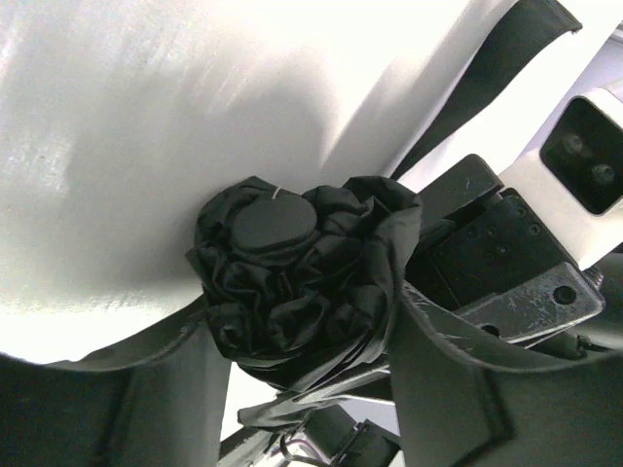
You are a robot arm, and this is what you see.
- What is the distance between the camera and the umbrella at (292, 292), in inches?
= 4.2
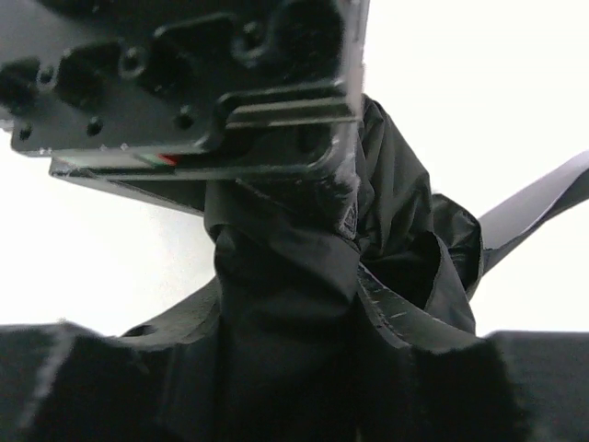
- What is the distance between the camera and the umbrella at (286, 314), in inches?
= 3.6
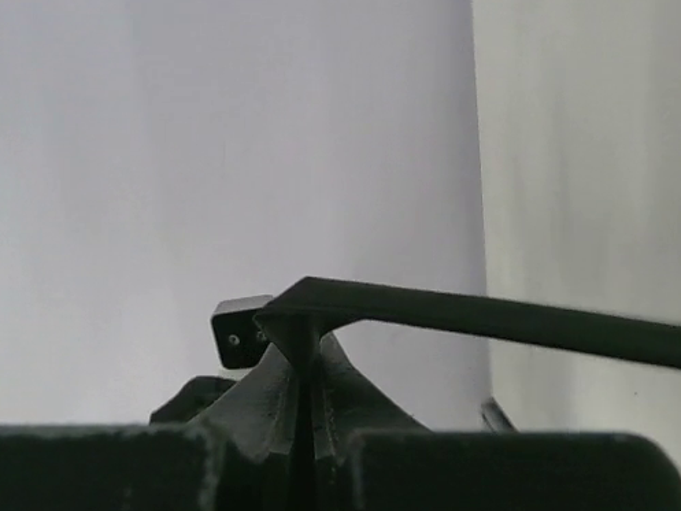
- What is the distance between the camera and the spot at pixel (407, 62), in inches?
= 27.7
